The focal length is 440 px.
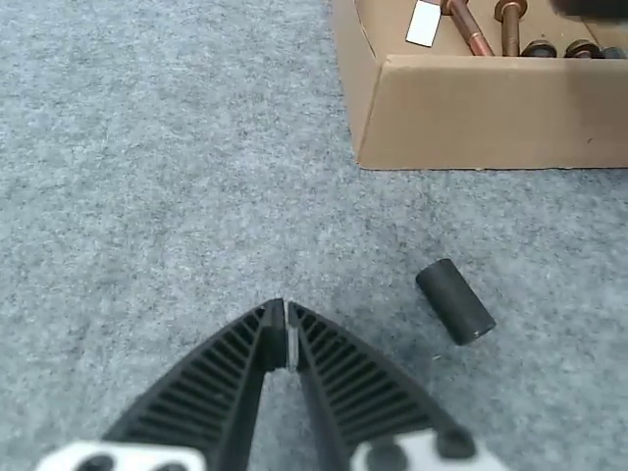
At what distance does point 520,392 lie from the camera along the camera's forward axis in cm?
18.2

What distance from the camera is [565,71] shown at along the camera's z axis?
0.19 meters

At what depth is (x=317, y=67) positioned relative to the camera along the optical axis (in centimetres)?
27.7

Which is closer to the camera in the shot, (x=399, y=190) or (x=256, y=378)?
(x=256, y=378)

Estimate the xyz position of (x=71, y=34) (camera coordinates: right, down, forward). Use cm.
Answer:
(-14.8, -12.3, 27.2)

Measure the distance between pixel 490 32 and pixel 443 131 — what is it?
140 millimetres

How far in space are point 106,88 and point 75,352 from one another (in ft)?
0.49

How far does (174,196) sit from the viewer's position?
0.22 metres

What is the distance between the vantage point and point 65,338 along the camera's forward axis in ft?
0.58

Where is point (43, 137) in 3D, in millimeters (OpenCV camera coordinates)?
(-138, -50, 229)

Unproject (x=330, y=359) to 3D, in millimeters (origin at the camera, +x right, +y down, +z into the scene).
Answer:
(4, 28, 100)

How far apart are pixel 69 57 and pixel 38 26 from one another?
39 mm

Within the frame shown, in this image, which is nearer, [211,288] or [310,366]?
[310,366]

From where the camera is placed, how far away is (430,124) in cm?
21.0

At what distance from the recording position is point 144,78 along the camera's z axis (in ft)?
0.84

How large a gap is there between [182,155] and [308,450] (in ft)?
0.50

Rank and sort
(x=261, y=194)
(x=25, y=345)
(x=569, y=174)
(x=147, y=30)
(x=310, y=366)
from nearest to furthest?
1. (x=310, y=366)
2. (x=25, y=345)
3. (x=261, y=194)
4. (x=569, y=174)
5. (x=147, y=30)

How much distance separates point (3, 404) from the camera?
0.537ft

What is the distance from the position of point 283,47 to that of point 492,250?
0.18 m

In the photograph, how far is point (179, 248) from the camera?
0.20 meters

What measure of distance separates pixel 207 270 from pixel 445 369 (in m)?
0.11

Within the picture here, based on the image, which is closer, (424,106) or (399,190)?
(424,106)

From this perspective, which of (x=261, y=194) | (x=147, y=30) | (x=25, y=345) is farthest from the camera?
(x=147, y=30)
